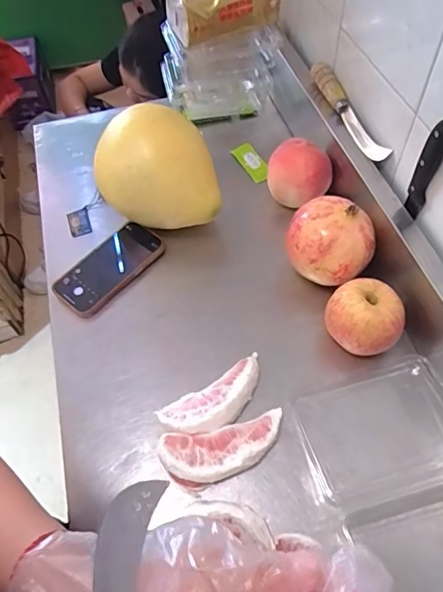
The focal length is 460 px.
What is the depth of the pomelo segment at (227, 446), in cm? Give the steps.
Edges: (158, 455), (279, 428)
Real span parallel to the image plane ≈ 12.8 cm
Span in pixels = √((279 - 158)² + (455 - 428)²) = 124 px
Distance from the camera = focal length × real span / span in pixels = 460 × 12.8 / 124 = 47.5 cm
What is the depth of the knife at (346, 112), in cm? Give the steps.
Edges: (313, 65), (384, 160)
Real span parallel to the image plane ≈ 16.1 cm
Span in pixels = √((384 - 313)² + (160 - 65)²) = 119 px
Distance from the camera = focal length × real span / span in pixels = 460 × 16.1 / 119 = 62.2 cm
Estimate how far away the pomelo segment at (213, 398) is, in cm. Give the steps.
Edges: (161, 423), (259, 363)
Real span parallel to the image plane ≈ 12.5 cm
Span in pixels = √((259 - 161)² + (423 - 363)²) = 115 px
Distance from the camera = focal length × real span / span in pixels = 460 × 12.5 / 115 = 50.0 cm
